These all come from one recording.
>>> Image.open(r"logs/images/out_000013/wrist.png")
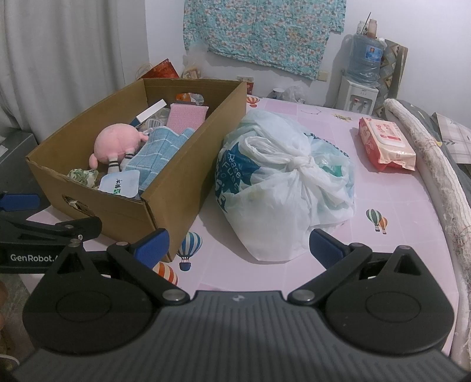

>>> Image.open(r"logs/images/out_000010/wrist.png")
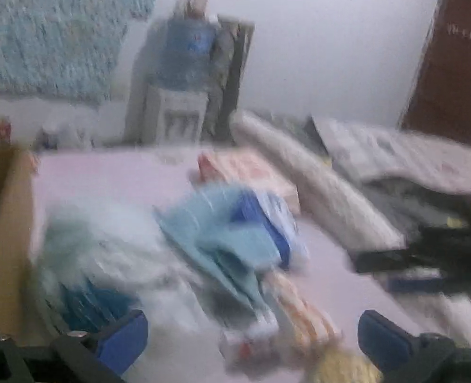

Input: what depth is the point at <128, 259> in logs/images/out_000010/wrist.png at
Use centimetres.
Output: It's roughly 26.8 cm from the lens.
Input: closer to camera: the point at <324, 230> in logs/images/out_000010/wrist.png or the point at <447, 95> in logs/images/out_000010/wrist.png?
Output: The point at <324, 230> in logs/images/out_000010/wrist.png, I think.
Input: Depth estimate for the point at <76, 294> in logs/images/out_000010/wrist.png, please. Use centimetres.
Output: 24.5 cm.
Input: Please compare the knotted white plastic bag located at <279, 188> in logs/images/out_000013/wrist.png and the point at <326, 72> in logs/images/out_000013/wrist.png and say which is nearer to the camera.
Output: The knotted white plastic bag located at <279, 188> in logs/images/out_000013/wrist.png, by the look of it.
